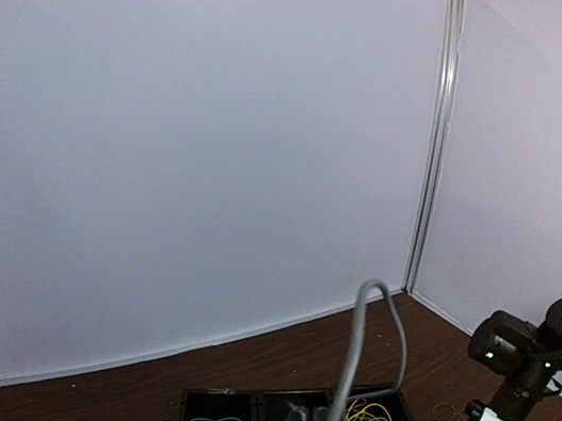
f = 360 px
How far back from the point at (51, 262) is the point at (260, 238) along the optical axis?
Around 200 millimetres, I think.

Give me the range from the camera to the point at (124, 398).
560 millimetres from the camera.

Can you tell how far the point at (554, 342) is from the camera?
Looks like 317 millimetres.

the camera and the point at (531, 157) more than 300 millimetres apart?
yes

